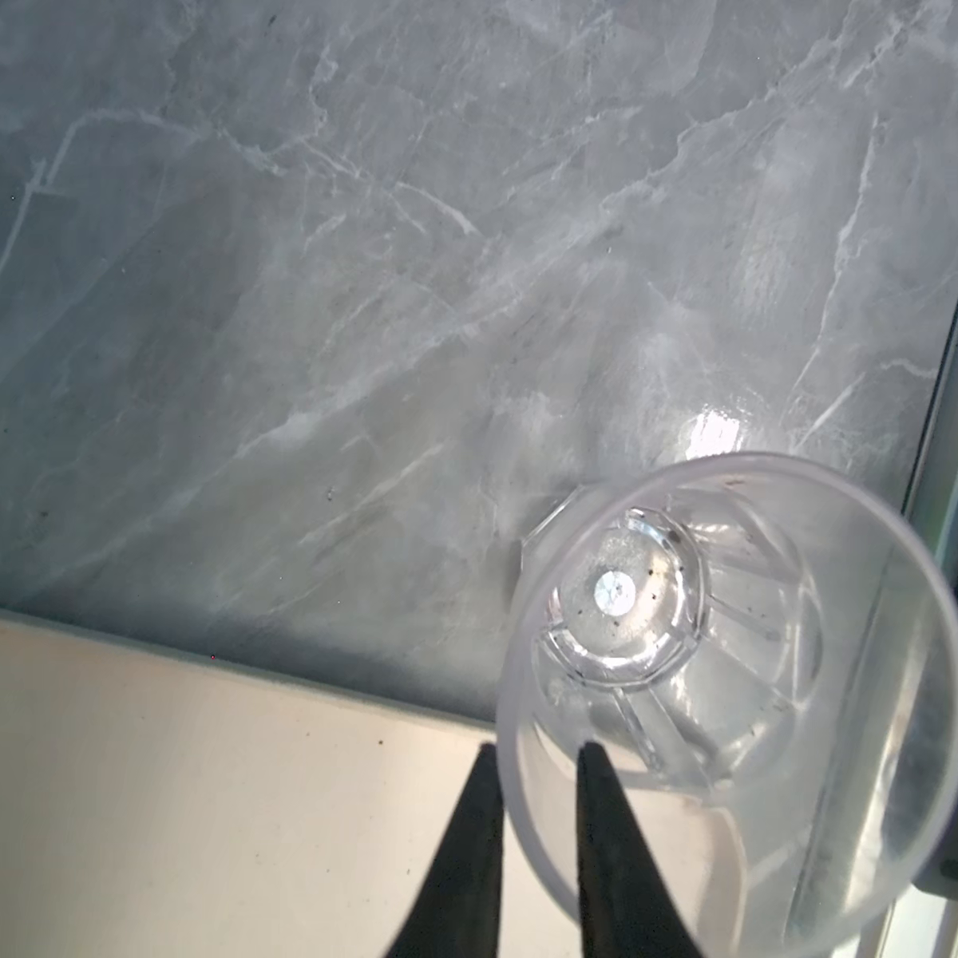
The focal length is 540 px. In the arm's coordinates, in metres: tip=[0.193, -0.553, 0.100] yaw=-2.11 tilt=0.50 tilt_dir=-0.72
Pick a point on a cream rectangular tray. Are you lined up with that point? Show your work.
Cream rectangular tray: at (127, 789)
Going straight down, the gripper lands at: (511, 644)
Gap right in the image: about -0.114 m
Gap up in the image: about -0.036 m
Image right, in the arm's axes = (cos(yaw), sin(yaw)) = (cos(-2.11), sin(-2.11)) = (-0.513, -0.858)
Image up, in the arm's axes = (-sin(yaw), cos(yaw)) = (0.858, -0.513)
Move = gap right * image right + gap up * image up = -0.114 * (-0.513, -0.858) + (-0.036) * (0.858, -0.513) = (0.028, 0.116) m
New position = tip + move = (0.193, -0.553) + (0.028, 0.116) = (0.221, -0.437) m
Distance to move = sqrt(0.028^2 + 0.116^2) = 0.119 m
Lined up (within 0.02 m)? 0.119 >= 0.02, so no
